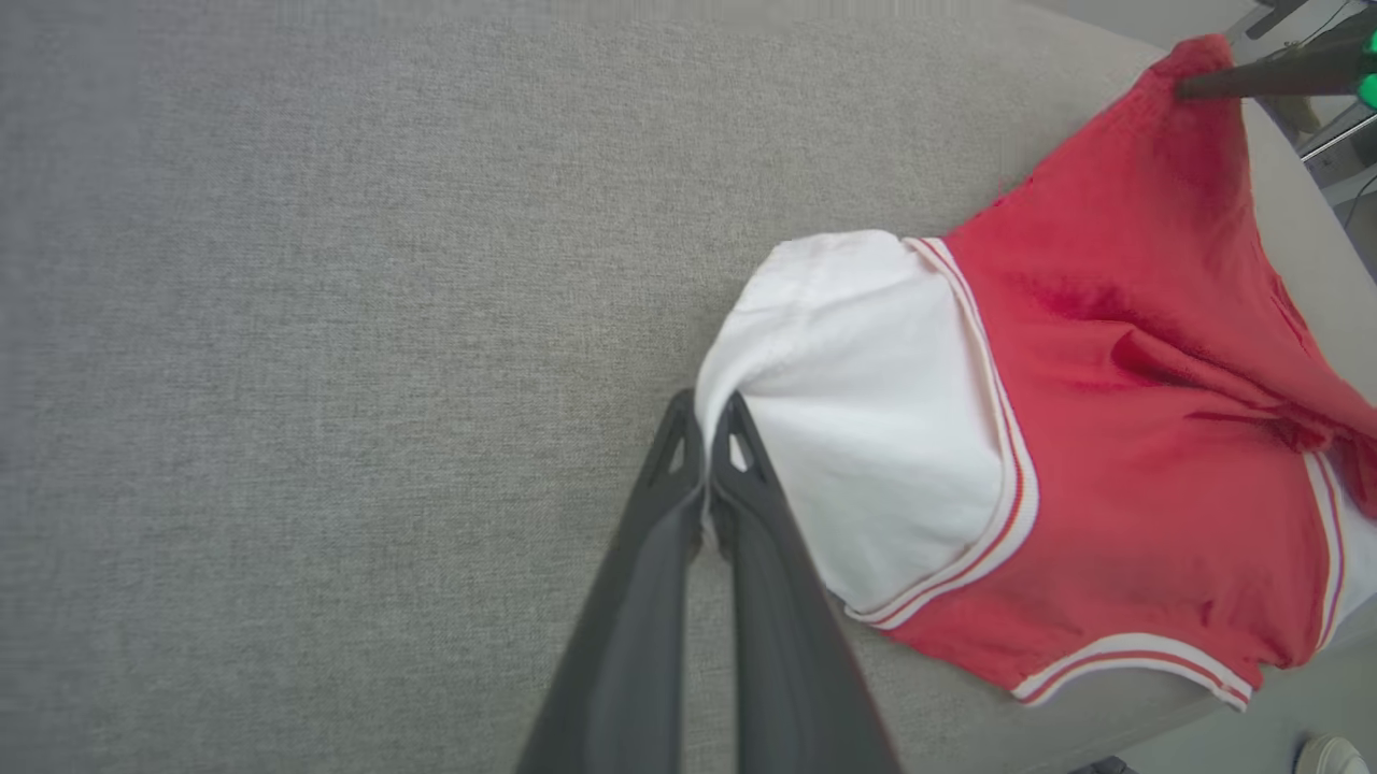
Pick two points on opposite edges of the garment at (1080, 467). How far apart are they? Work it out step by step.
Physical span ≈ 21.5 cm
Opposite edges: (960, 227), (1185, 676)
Apparent span = √((1185 − 960)² + (676 − 227)²) = 502 px
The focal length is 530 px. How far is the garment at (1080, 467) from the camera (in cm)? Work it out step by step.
Depth = focal length × physical span ÷ apparent span = 530 × 21.5 ÷ 502 = 22.7 cm
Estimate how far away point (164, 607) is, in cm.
13.7
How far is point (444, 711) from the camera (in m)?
0.149
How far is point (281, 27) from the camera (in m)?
0.197
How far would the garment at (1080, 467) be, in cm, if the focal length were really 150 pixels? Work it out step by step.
Depth = focal length × physical span ÷ apparent span = 150 × 21.5 ÷ 502 = 6.4 cm
